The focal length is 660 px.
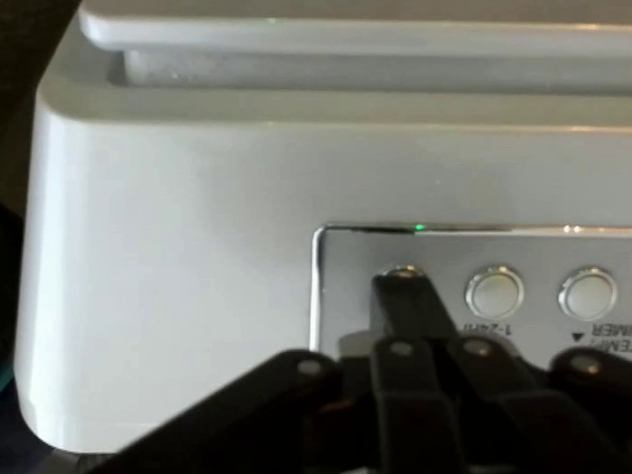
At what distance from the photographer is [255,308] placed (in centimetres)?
18.2

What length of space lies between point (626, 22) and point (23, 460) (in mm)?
249

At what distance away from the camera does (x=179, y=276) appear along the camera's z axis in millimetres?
178

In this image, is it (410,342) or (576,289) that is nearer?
(410,342)

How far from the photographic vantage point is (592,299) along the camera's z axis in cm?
18.7

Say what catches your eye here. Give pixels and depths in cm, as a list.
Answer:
- end button (404, 271): 18.0 cm
- silver control panel (354, 265): 17.9 cm

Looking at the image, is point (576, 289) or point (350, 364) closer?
point (350, 364)

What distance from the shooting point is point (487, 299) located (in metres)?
0.185

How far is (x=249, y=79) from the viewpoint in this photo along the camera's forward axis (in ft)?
0.574

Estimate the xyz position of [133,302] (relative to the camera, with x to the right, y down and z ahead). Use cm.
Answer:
(-5.0, 1.8, 18.0)

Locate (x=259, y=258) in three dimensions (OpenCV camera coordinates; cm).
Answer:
(-1.5, 0.6, 17.7)

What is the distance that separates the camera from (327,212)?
0.569 feet

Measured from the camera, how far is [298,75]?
0.572 ft

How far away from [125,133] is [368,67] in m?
0.065

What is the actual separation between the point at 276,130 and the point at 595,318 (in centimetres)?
10.2

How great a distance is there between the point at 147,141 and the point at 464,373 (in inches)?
3.75

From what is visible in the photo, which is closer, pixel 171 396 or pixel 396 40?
pixel 396 40

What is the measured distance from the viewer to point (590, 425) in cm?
9.9
